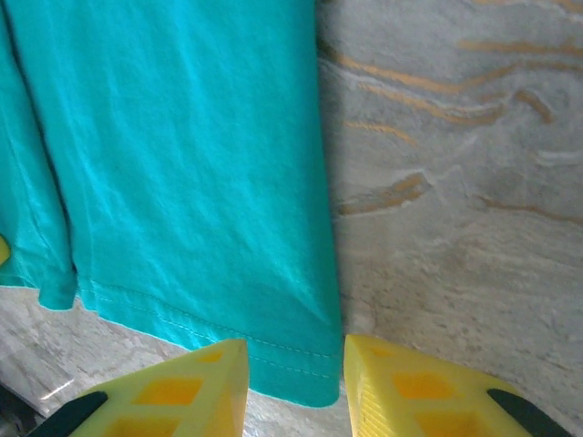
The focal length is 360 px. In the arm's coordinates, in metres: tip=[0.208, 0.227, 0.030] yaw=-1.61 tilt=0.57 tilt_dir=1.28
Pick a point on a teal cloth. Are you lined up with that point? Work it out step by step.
Teal cloth: pixel (165, 196)
Where the gripper would land: (319, 328)
Offset right in the picture: about -0.058 m
Offset up in the picture: about 0.034 m
Picture right, in the arm's axes = (cos(yaw), sin(yaw)) = (cos(-1.61), sin(-1.61)) = (-0.039, -0.999)
Picture up, in the arm's axes = (-sin(yaw), cos(yaw)) = (0.999, -0.039)
Move = offset right * picture right + offset up * picture up = -0.058 * (-0.039, -0.999) + 0.034 * (0.999, -0.039) = (0.036, 0.057) m
New position = tip + move = (0.208, 0.227) + (0.036, 0.057) = (0.244, 0.284) m
Distance to move = sqrt(0.036^2 + 0.057^2) = 0.067 m
Lined up (within 0.02 m)? 0.067 >= 0.02, so no
